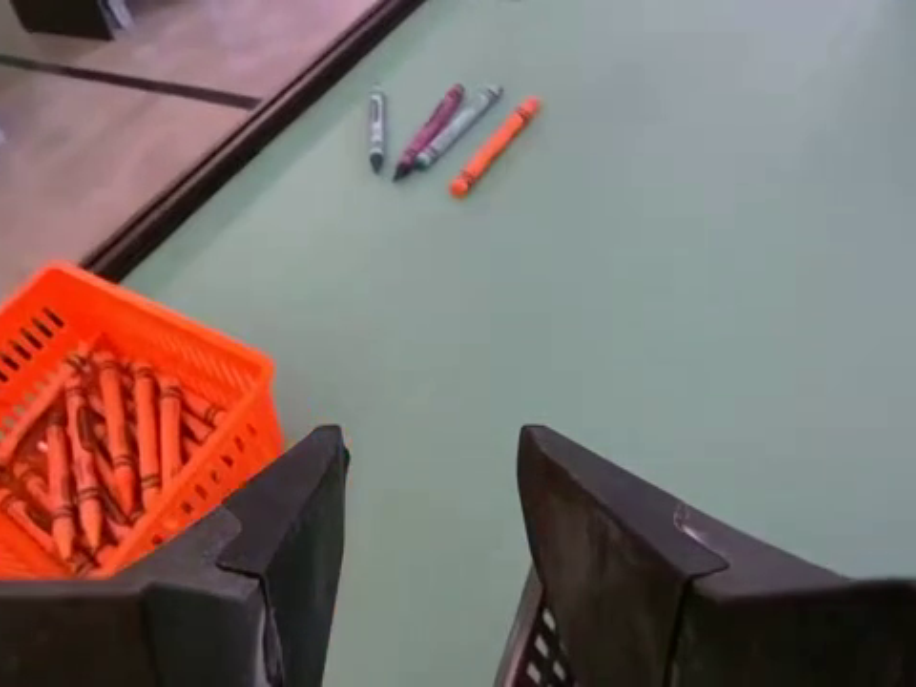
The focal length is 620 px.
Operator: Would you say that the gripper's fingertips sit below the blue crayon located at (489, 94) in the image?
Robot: yes
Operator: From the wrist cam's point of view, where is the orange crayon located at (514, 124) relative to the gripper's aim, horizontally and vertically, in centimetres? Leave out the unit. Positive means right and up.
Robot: (6.5, 5.6)
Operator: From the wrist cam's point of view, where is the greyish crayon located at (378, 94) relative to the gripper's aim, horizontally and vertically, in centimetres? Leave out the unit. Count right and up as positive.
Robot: (-0.9, 7.4)
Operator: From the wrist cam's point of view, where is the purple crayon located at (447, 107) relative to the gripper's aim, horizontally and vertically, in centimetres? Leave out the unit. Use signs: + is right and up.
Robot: (3.1, 6.5)
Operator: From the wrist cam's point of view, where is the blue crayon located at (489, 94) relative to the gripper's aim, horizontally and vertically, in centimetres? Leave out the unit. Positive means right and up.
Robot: (5.6, 7.3)
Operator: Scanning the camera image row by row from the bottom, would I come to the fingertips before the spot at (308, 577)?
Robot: no
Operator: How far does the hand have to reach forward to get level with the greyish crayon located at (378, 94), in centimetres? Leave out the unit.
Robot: 32.0
